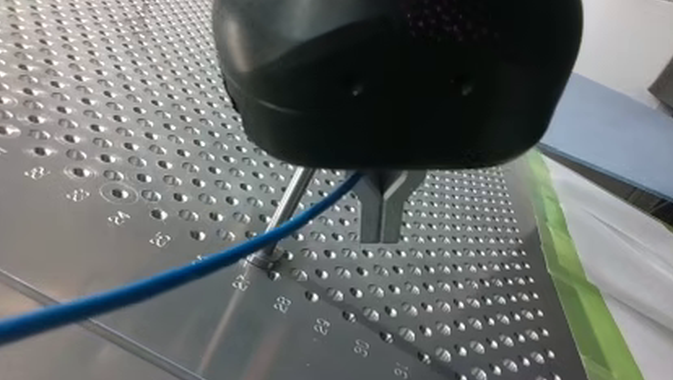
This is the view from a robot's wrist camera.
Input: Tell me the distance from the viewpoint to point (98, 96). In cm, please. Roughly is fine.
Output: 29 centimetres
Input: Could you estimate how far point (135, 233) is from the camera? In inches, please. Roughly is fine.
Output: 8 inches
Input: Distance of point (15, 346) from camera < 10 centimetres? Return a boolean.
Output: false
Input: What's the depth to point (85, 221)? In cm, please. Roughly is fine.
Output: 20 centimetres
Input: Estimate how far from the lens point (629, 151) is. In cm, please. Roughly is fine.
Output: 93 centimetres
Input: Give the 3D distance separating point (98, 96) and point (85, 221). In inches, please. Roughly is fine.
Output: 5 inches
